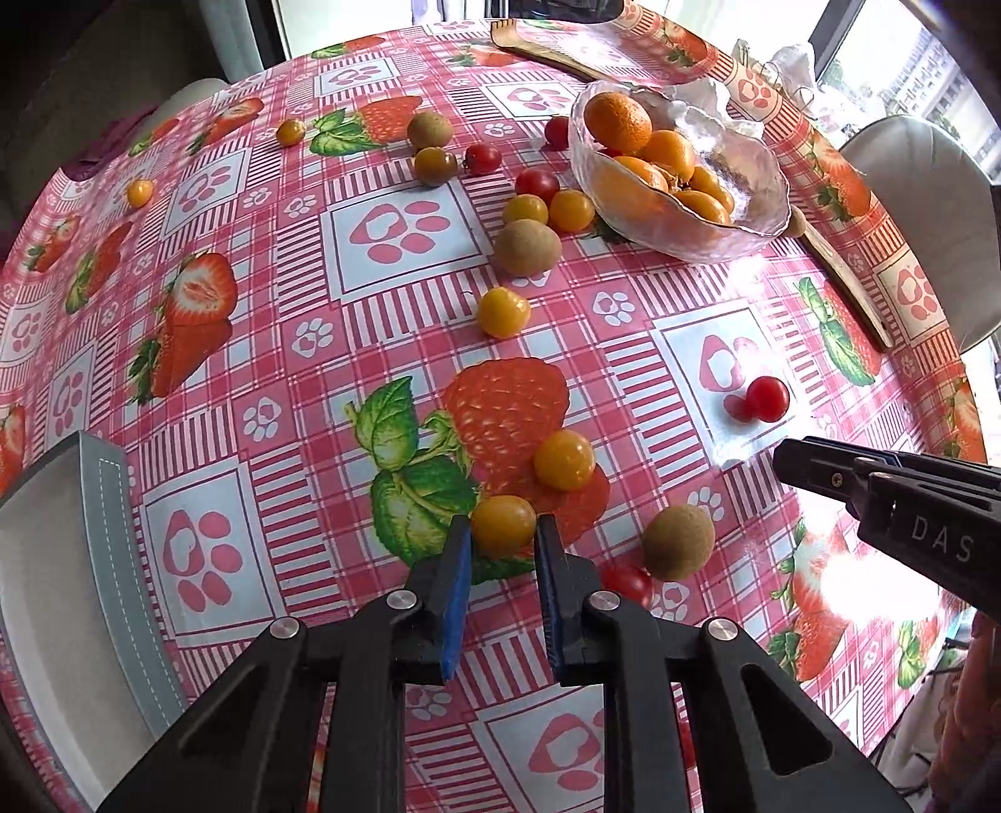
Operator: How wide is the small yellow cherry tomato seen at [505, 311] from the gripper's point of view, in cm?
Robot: About 2cm.
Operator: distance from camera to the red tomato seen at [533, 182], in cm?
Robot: Estimated at 16cm.
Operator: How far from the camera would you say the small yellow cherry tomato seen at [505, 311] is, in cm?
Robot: 14cm from the camera.
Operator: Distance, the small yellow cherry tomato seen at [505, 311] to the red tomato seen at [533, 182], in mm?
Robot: About 78mm.
